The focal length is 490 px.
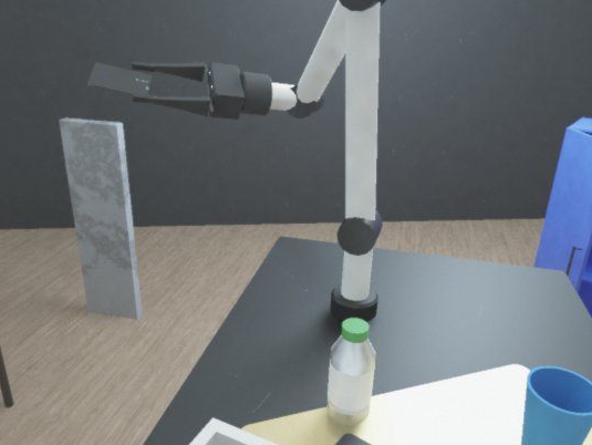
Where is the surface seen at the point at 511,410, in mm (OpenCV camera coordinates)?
(266, 231, 603)

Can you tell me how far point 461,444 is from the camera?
21.72 inches

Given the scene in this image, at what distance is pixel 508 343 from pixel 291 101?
523 mm

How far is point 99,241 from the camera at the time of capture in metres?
2.147

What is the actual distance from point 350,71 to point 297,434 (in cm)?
45.3

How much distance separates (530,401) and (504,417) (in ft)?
0.315

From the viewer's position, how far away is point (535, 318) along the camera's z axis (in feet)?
2.610

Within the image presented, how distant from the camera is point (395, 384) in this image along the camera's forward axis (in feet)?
2.103

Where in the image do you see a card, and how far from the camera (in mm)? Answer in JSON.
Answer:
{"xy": [120, 79], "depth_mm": 773}

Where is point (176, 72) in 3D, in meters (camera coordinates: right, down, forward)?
(-0.199, -0.250, 0.825)

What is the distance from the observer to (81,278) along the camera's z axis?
2598 mm

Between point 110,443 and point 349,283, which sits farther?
point 110,443

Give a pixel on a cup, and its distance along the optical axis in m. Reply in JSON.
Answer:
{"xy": [556, 426], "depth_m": 0.489}

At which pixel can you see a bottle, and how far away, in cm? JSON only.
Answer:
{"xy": [351, 374], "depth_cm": 54.7}

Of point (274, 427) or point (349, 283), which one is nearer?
point (274, 427)

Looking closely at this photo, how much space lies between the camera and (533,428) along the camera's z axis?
512mm

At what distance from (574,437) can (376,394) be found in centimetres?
22.2

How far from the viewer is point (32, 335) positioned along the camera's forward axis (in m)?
2.132

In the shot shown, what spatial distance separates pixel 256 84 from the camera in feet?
2.675
